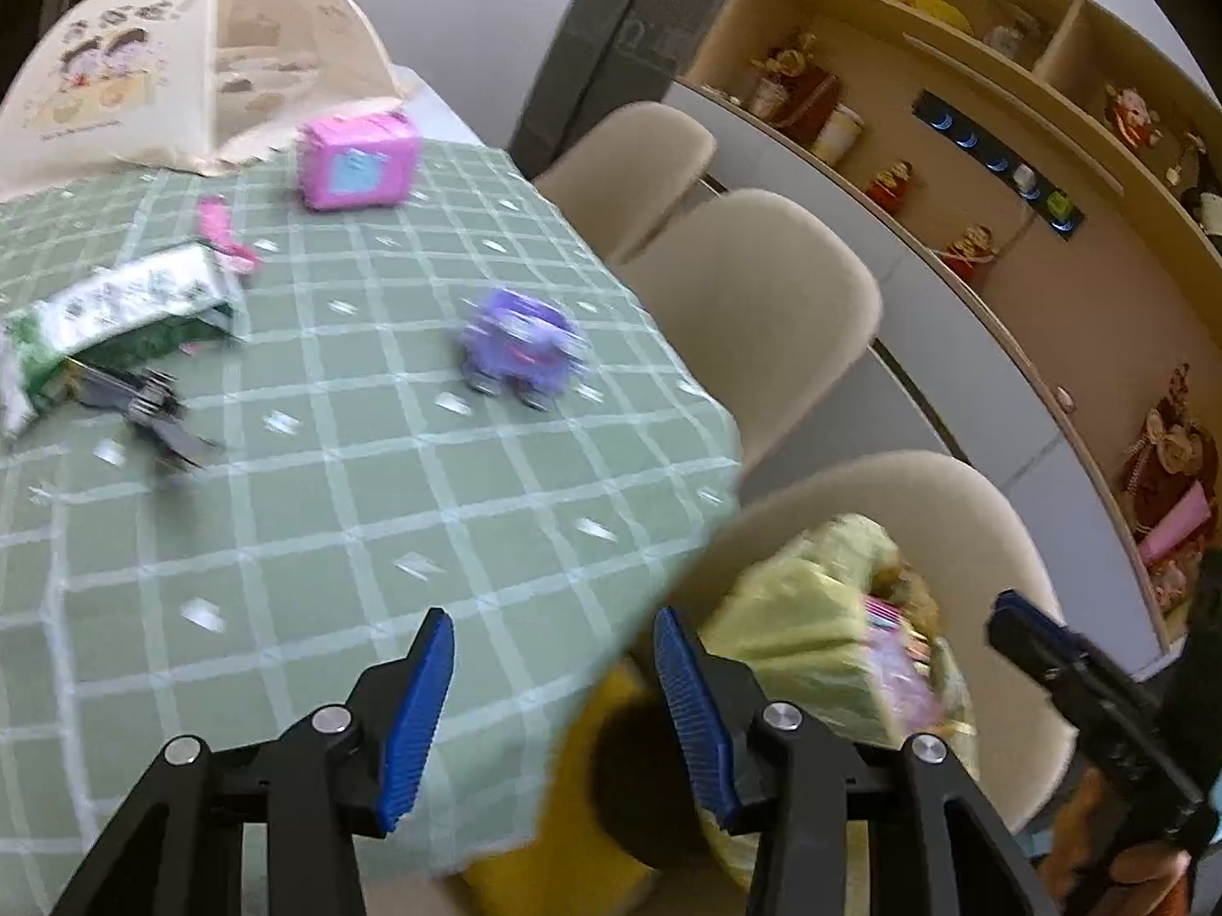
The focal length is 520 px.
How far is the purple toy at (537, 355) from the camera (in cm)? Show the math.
True span ≈ 7.4 cm
Edges: (464, 330), (580, 370)
Apparent span = √((580 − 464)² + (370 − 330)²) = 123 px
Distance from the camera = focal length × true span / apparent span = 520 × 7.4 / 123 = 31.3 cm
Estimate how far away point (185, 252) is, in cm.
22.8
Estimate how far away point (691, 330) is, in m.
0.801
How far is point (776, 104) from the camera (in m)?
0.962
